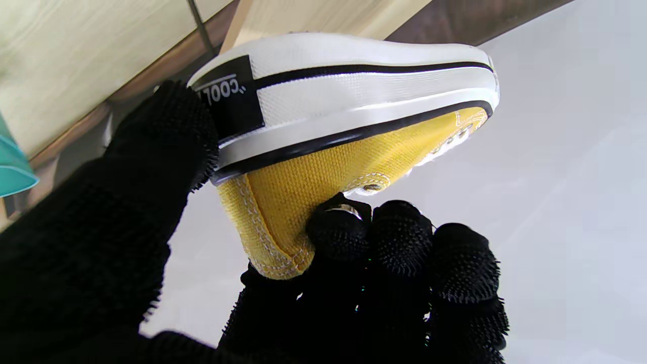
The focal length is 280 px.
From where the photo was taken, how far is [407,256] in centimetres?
9.5

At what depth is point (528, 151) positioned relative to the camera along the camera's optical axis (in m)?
0.291

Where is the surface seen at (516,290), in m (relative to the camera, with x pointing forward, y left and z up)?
(0.315, -0.231, -0.112)

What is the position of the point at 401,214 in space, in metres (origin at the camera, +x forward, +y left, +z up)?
(0.098, -0.030, -0.007)

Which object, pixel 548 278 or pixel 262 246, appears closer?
pixel 262 246

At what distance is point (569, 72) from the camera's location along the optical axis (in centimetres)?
26.8

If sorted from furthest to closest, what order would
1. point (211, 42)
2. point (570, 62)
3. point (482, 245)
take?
point (211, 42) > point (570, 62) > point (482, 245)

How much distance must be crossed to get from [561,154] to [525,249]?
0.107m

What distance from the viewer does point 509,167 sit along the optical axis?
0.985 ft

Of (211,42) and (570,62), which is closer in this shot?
(570,62)

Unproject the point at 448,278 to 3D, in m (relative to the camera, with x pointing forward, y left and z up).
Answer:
(0.091, -0.043, -0.028)

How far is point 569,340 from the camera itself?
0.305 m

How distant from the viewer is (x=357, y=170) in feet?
0.329

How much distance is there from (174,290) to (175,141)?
0.687 m

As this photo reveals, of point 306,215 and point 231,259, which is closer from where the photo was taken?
point 306,215

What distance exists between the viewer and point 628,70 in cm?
25.0

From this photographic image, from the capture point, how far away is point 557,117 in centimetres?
27.7

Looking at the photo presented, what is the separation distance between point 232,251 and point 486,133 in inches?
18.91

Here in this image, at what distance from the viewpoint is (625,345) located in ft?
0.933

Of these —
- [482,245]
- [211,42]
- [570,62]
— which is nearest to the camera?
[482,245]

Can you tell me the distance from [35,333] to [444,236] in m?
0.105

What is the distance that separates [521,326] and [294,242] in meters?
0.361

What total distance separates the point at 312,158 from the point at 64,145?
836 millimetres
